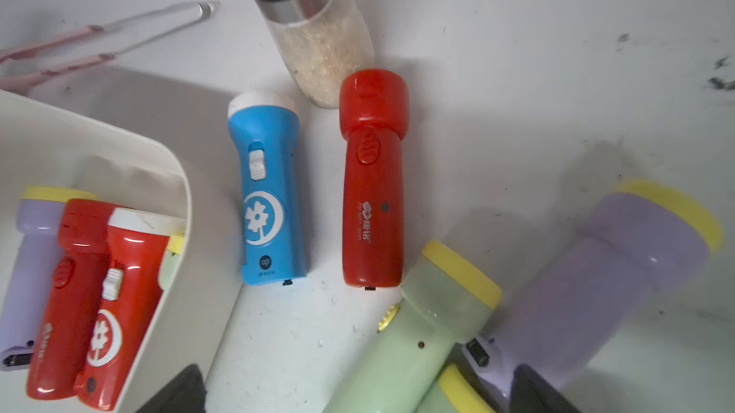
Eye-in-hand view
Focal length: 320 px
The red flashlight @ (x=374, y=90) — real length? Around 118 millimeters
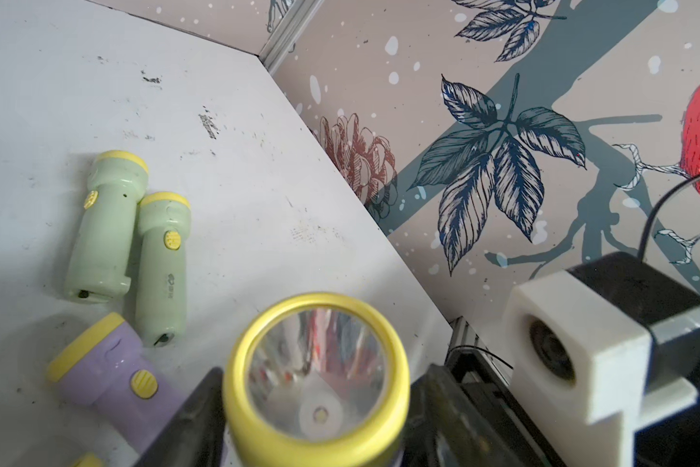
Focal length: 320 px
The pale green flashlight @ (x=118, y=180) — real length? Around 122 millimeters
